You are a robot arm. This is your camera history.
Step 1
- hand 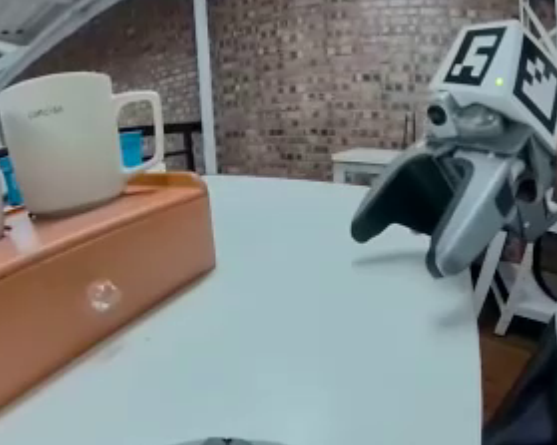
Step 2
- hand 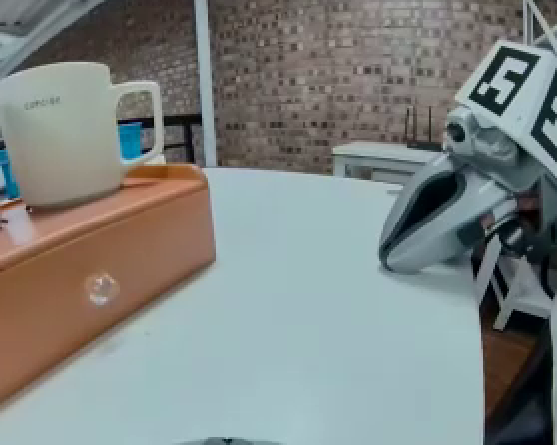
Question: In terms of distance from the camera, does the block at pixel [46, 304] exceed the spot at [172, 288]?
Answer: no

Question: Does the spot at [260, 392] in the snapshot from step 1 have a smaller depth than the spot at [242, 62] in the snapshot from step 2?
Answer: yes

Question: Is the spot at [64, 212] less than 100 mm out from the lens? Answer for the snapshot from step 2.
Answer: no

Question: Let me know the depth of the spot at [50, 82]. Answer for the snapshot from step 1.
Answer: roughly 165 mm

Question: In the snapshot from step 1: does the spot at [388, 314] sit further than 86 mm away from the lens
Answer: yes

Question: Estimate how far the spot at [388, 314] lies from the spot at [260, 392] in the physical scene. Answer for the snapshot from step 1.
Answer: roughly 112 mm

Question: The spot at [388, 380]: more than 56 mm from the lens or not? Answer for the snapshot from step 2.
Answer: yes

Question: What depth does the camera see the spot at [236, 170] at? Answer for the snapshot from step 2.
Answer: roughly 767 mm

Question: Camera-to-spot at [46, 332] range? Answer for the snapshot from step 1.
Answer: roughly 125 mm

